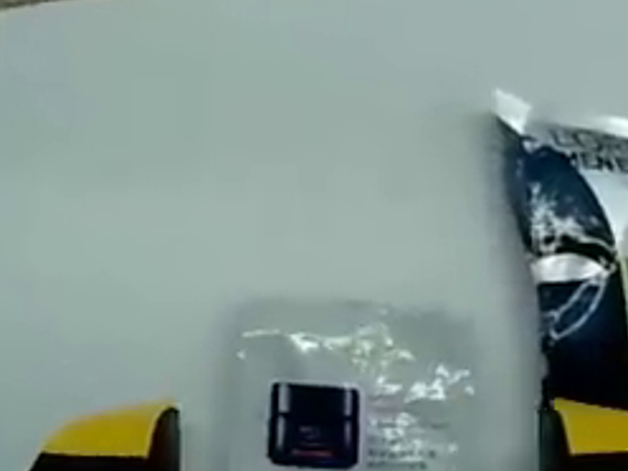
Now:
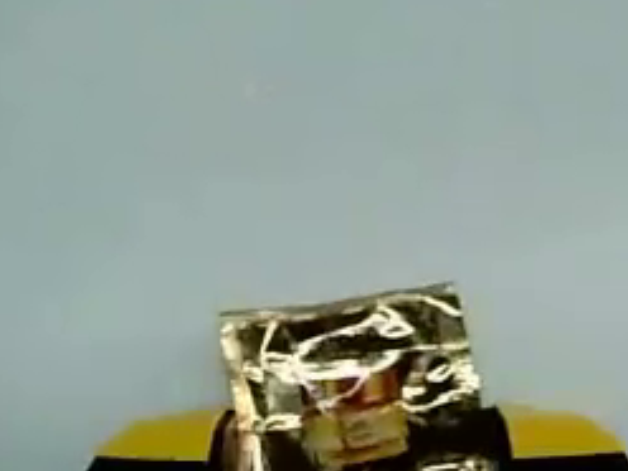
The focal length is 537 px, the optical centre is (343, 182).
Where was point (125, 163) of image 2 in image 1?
out of view
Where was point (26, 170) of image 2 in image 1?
out of view
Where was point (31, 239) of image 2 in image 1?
out of view
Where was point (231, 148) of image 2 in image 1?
out of view
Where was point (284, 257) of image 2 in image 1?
out of view
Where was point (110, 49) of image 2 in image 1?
out of view
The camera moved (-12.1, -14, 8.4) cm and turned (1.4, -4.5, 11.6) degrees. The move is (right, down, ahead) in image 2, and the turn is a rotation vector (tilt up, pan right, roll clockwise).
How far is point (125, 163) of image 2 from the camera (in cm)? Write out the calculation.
Match in image 1: out of view, so can't triangulate
Estimated depth ≈ 17.9 cm
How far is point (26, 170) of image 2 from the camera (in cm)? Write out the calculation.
Match in image 1: out of view, so can't triangulate
Estimated depth ≈ 17.7 cm
